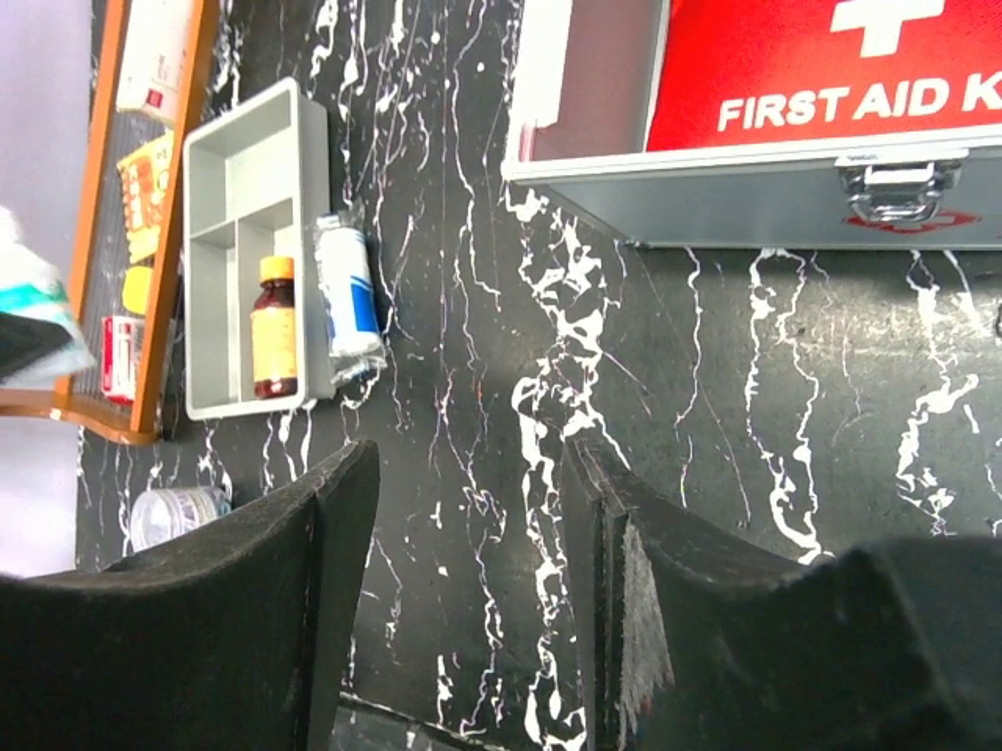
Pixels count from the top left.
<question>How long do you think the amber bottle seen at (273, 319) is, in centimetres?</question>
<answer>10.0 centimetres</answer>
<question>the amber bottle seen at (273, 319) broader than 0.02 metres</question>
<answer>yes</answer>
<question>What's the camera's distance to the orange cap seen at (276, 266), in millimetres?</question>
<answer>433 millimetres</answer>
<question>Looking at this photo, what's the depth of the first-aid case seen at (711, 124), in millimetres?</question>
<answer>269 millimetres</answer>
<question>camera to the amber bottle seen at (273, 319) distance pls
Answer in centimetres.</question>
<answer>42.0 centimetres</answer>
